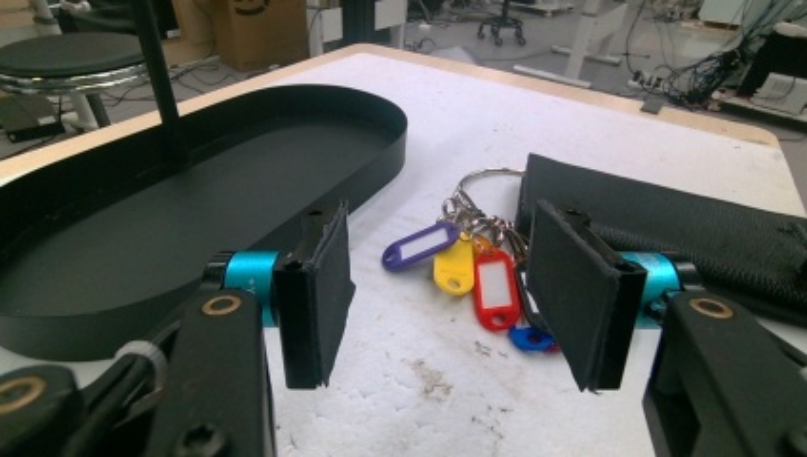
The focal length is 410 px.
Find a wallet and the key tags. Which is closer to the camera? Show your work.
Wallet: at (686, 223), depth ≈ 24.4 cm
Key tags: at (457, 261), depth ≈ 22.2 cm
Compare the depths: 22.2 < 24.4
Closer: key tags
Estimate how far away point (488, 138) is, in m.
0.379
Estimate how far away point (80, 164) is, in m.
0.257
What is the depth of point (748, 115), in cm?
229.2
